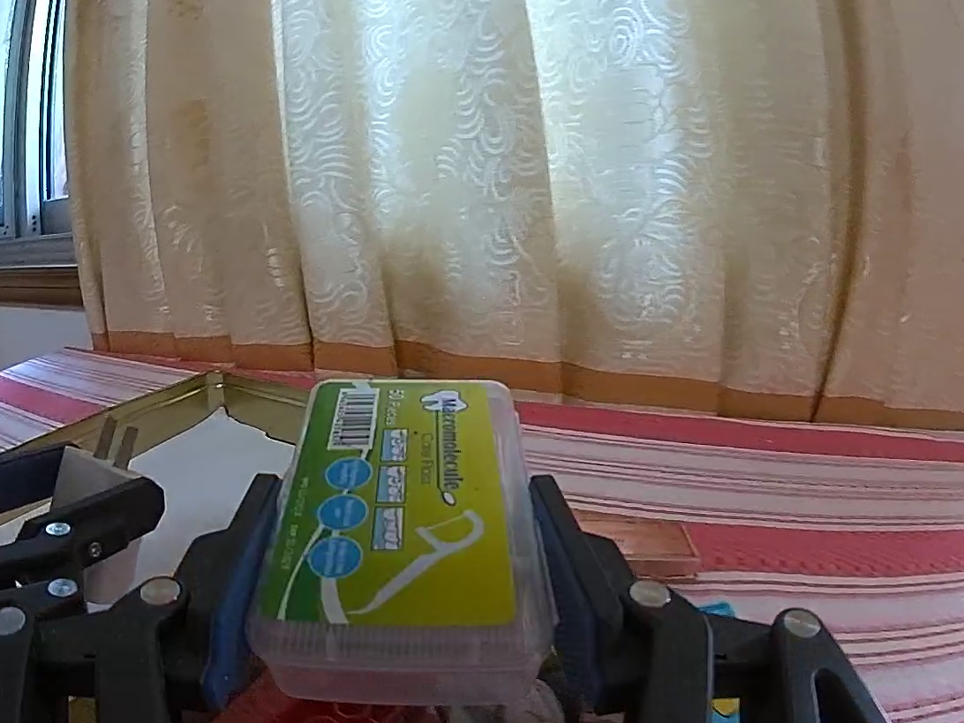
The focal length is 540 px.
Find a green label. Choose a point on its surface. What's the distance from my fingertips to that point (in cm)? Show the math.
Where the fingertips would meet: at (406, 496), depth ~ 12.9 cm
Green label: at (392, 530), depth ~ 9.5 cm
Forward = object depth - fingertip depth = 9.5 - 12.9 = -3.4 cm
Right of the fingertips ~ -0.3 cm
Down from the fingertips ~ -0.3 cm
Total distance = sqrt(forward**2 + right**2 + down**2) = sqrt((-3.4)**2 + (-0.3)**2 + (-0.3)**2) = 3.4 cm
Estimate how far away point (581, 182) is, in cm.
43.5
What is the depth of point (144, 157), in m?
0.523
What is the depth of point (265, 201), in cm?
50.3
